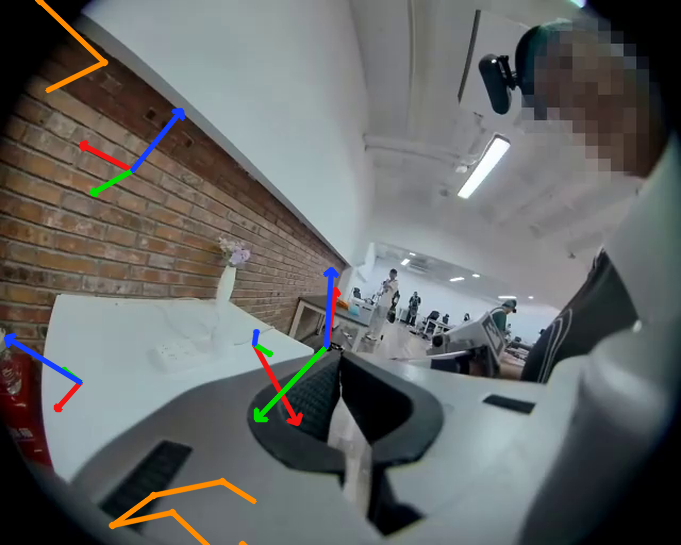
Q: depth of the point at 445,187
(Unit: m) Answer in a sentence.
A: That's 2.2 metres.
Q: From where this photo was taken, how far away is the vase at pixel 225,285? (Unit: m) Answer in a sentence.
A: The camera is 0.7 metres from the vase at pixel 225,285.
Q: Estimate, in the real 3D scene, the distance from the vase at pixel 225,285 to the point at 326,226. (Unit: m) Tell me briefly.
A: Around 1.1 metres, point to point.
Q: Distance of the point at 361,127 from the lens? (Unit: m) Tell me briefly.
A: Roughly 1.5 metres.
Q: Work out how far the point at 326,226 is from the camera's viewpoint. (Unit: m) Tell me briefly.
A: Roughly 1.6 metres from the viewpoint.
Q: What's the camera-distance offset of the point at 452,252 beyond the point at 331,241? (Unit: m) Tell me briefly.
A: About 1.4 metres further away.
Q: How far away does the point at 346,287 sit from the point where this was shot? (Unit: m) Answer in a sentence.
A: The depth is 3.5 metres.
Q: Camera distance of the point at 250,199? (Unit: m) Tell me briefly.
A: Approximately 0.8 metres.
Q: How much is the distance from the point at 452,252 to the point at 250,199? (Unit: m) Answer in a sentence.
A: I'd say 3.9 metres.
